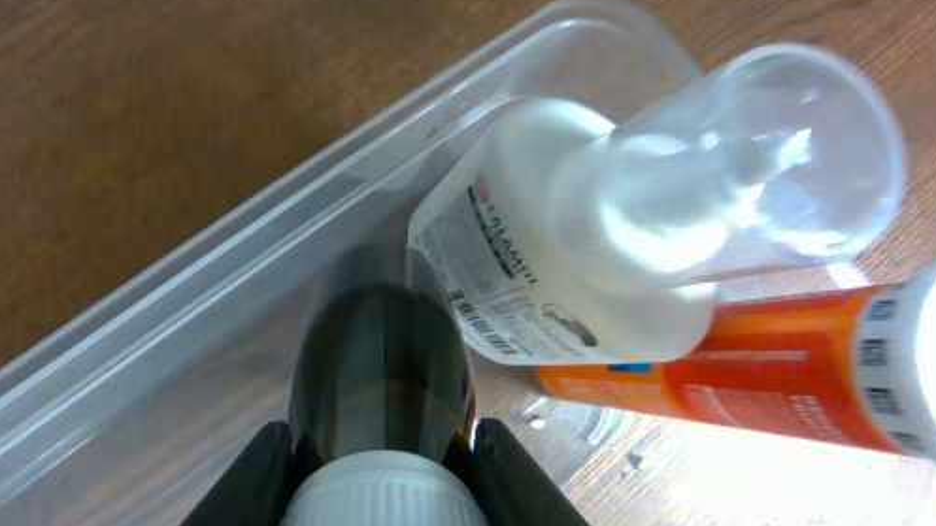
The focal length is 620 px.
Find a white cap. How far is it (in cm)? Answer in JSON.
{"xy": [382, 517], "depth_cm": 6.7}
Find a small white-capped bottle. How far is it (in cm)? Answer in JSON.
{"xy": [584, 227], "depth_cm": 11.2}
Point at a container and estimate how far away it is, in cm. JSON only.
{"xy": [848, 366], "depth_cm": 9.7}
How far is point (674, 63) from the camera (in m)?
0.251
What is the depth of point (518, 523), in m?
0.064
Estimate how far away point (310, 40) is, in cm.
22.9
